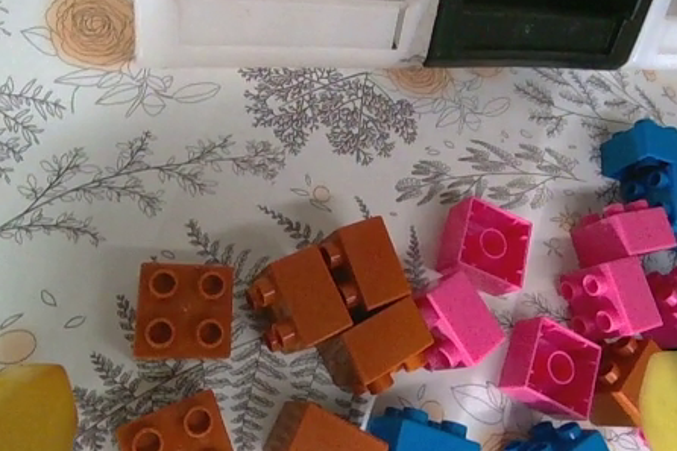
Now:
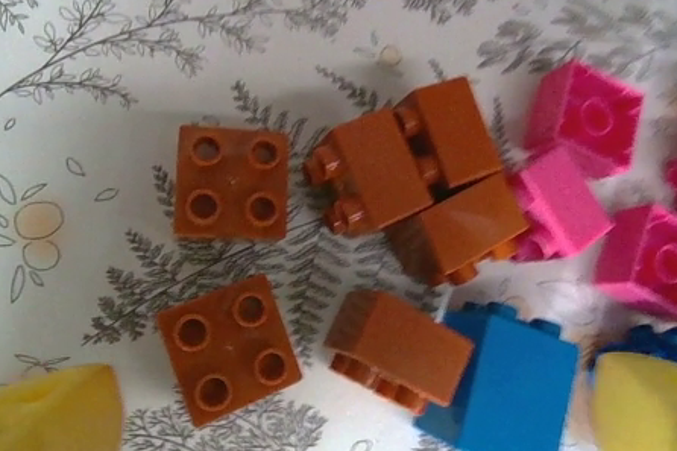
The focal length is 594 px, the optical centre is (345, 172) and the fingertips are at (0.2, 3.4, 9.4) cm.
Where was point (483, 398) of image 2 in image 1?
out of view
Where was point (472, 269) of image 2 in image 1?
[389, 379]
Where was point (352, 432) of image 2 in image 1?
out of view
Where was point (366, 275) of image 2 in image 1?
[301, 386]
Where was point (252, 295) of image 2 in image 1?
[200, 408]
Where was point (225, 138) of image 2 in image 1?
[179, 274]
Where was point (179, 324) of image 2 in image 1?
[136, 437]
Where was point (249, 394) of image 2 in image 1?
out of view
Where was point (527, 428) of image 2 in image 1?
out of view
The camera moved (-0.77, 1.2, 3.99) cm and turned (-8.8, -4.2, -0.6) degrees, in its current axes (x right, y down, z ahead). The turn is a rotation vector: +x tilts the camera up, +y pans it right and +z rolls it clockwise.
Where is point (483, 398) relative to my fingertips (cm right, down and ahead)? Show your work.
In image 1: out of view, so can't triangulate
Depth ≈ 16.4 cm
Right of the camera = (x - centre x) * depth / focal length = (483 - 345) * 16.4 / 594 = 3.8 cm
Down from the camera = (y - centre y) * depth / focal length = (398 - 172) * 16.4 / 594 = 6.2 cm
Offset = (right, down, depth) - fingertips = (3.8, 6.2, 16.4) - (0.2, 3.4, 9.4) = (3.6, 2.8, 7.0) cm
Between the fingers? no
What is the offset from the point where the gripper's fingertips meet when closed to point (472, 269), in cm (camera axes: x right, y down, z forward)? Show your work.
In image 1: (389, 379)
Lens distortion: small
Corrected for the turn = (389, 379) rotated by (8.8, 4.2, 0.6) degrees = (429, 283)
Parallax in x = 429 - 472 = -43 px
Pixels from centre = 429 - 345 = 84 px
Depth = (focal length * move right - pixels from centre * move ahead) / parallax = (594 * (-0.77) - 84 * 3.99) / (-43) = (-457.38 - 335.16) / (-43) = -792.54 / (-43) = 18.4 cm
Right of the camera = (x - centre x) * depth / focal length = (472 - 345) * 18.4 / 594 = 3.9 cm
Down from the camera = (y - centre y) * depth / focal length = (269 - 172) * 18.4 / 594 = 3.0 cm
Offset = (right, down, depth) - fingertips = (3.9, 3.0, 18.4) - (0.2, 3.4, 9.4) = (3.7, -0.4, 9.0) cm
Between the fingers? no
